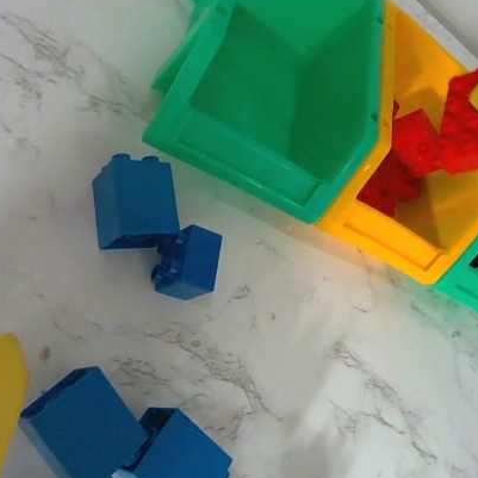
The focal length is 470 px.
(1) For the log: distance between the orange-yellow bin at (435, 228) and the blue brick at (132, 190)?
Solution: About 0.241 m.
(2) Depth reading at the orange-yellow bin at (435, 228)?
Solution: About 0.361 m.
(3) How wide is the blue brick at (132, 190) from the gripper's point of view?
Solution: About 0.042 m.
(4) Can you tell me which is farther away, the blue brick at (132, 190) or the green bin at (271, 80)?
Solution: The green bin.
